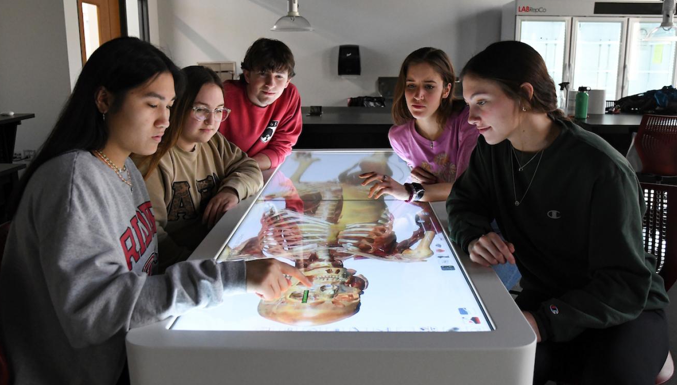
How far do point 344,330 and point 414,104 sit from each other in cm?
127

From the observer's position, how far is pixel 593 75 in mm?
6985

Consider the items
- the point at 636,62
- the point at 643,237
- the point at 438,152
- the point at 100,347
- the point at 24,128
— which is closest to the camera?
the point at 100,347

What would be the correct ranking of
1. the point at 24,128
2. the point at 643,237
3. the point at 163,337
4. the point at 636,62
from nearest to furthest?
the point at 163,337
the point at 643,237
the point at 24,128
the point at 636,62

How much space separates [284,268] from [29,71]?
5.71 meters

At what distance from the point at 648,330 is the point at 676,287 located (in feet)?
7.12

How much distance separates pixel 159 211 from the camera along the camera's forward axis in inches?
60.6

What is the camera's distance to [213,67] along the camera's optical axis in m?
6.96

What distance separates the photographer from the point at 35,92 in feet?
18.8

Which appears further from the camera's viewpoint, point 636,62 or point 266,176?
point 636,62

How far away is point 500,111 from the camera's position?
1.35 meters

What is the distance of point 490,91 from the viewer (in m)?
1.36

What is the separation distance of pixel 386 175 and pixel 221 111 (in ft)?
1.98

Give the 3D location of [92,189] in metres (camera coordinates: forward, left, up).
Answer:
(1.00, 0.44, 0.01)

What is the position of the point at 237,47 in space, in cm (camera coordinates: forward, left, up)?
(708, 129, 184)

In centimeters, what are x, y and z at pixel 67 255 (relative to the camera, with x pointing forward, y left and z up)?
(90, 44, -10)

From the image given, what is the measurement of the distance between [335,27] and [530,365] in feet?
21.9

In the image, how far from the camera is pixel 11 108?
18.9 feet

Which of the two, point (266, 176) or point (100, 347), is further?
point (266, 176)

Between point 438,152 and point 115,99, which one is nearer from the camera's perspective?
point 115,99

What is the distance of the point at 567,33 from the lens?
21.6 ft

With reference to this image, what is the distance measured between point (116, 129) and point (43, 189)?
212mm

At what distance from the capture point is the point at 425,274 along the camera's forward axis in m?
1.11
